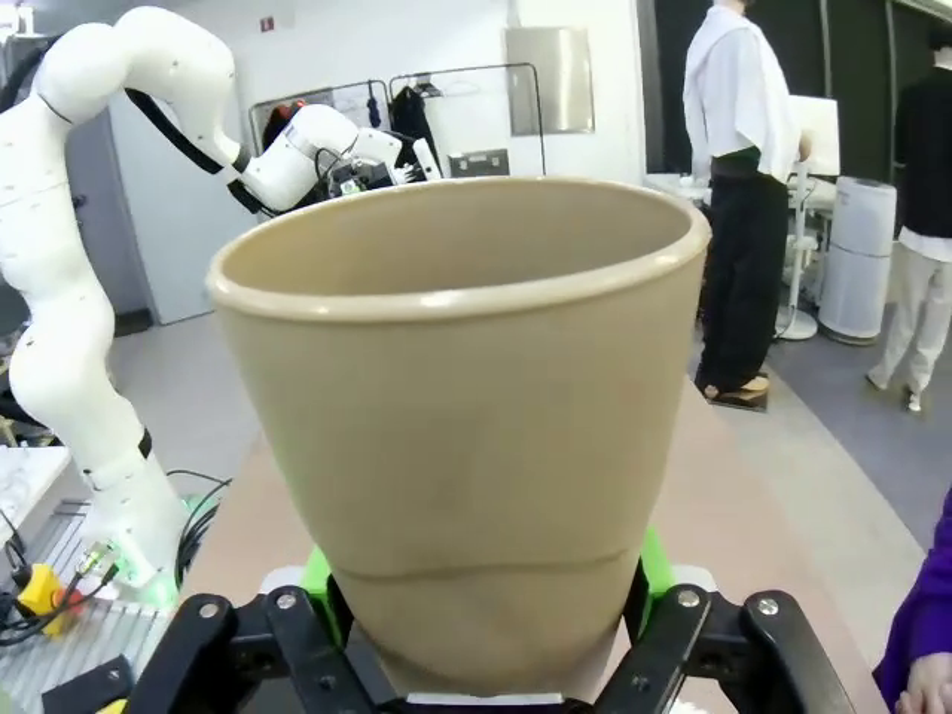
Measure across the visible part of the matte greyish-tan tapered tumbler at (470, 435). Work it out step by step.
True size ≈ 6.2 cm
Edge pixels: (267, 435), (671, 435)
Size in pixels = 671 − 267 = 404 px
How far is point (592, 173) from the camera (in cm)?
369.6
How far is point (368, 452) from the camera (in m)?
0.07
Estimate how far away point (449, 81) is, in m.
3.31
